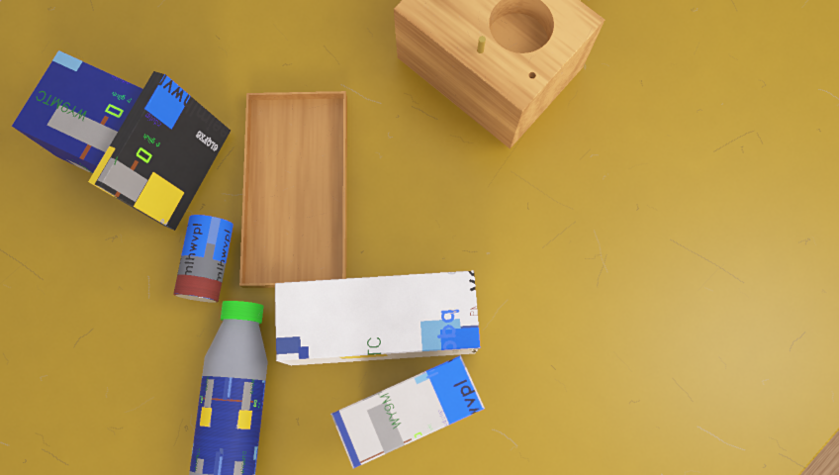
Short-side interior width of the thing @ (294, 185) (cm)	7.6
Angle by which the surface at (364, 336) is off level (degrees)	0
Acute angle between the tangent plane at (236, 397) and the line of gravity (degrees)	67
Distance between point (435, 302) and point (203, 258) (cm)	17.7
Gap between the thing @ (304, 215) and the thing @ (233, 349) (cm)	1.5
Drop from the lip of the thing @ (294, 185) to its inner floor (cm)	1.0
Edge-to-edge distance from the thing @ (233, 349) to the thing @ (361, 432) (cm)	6.9
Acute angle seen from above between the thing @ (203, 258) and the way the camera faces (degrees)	9
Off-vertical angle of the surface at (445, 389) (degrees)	90
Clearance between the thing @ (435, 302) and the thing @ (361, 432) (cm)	1.2
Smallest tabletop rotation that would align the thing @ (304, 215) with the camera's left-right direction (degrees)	89
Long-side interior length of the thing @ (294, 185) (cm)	15.3
